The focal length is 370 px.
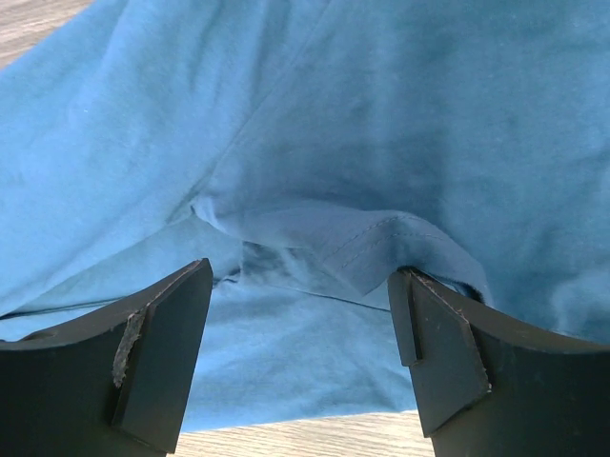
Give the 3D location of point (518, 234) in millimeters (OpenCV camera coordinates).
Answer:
(90, 3, 158)

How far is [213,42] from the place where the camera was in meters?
0.183

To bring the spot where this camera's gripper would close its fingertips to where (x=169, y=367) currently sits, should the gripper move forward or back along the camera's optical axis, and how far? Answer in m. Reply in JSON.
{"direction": "back", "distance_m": 0.043}

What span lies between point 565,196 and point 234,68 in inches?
6.27

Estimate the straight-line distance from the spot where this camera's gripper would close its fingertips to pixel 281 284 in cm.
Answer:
4.8

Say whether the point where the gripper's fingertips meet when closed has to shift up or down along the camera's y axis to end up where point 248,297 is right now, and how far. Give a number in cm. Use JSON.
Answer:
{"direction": "down", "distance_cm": 2.0}

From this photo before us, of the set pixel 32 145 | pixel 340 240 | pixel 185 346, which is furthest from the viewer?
pixel 32 145

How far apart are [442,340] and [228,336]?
146 millimetres

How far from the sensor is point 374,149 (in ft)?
0.557

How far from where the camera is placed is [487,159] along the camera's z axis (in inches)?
6.17

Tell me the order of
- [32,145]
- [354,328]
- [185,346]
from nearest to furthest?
1. [185,346]
2. [354,328]
3. [32,145]

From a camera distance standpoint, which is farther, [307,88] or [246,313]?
[246,313]

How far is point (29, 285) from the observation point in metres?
0.248

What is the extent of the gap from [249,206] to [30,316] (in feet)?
0.634

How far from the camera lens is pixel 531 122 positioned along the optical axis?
0.496 feet

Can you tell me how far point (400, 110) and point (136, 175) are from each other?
0.474 feet

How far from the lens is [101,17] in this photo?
192 mm

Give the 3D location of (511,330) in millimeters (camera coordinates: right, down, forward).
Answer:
(44, 22, 80)

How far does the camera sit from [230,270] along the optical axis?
209 millimetres

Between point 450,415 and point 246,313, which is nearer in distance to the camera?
point 450,415

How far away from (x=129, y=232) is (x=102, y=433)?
150 mm

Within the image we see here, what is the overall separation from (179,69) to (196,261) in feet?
0.346

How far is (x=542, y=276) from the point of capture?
0.157m

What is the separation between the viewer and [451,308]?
0.311 feet

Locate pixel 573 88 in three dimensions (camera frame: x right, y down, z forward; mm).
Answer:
(105, -55, 146)

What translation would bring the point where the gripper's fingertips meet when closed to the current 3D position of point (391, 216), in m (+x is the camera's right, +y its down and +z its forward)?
(0.034, -0.022, -0.012)

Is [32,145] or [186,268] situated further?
[32,145]
